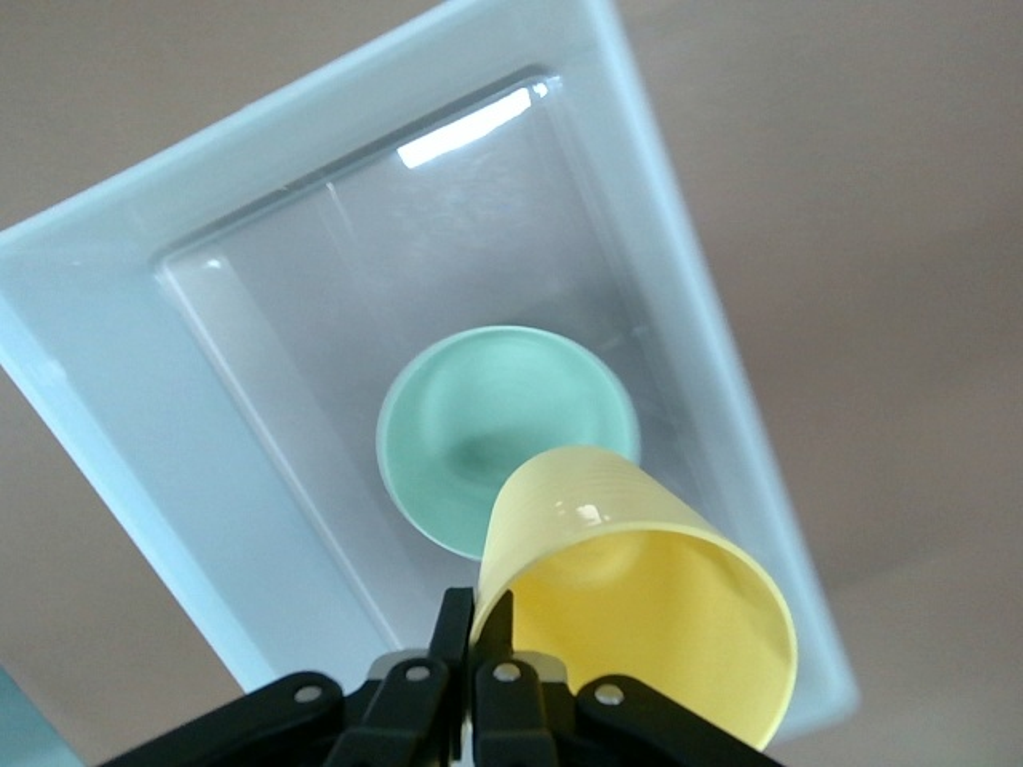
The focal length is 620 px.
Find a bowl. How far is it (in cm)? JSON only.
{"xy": [481, 433], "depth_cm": 33.1}
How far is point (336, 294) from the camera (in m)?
0.310
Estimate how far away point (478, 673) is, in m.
0.118
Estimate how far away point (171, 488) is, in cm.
26.1
